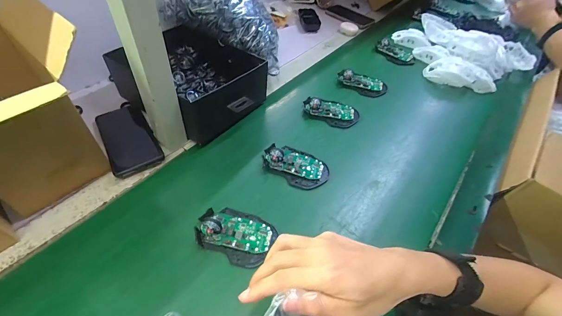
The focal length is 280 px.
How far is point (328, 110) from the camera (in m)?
0.568
